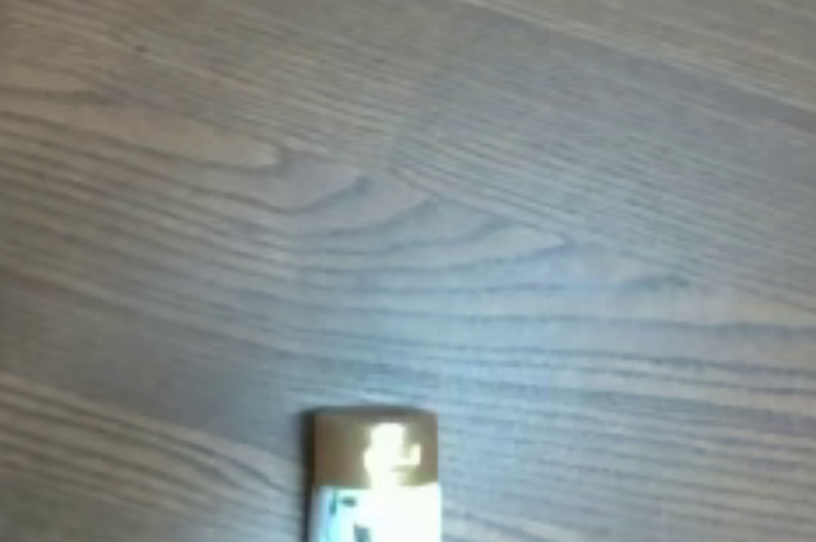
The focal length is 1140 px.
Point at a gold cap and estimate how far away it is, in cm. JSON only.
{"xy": [369, 438], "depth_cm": 43.1}
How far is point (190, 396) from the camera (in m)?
0.462
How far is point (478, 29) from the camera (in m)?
0.502
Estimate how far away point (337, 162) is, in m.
0.484
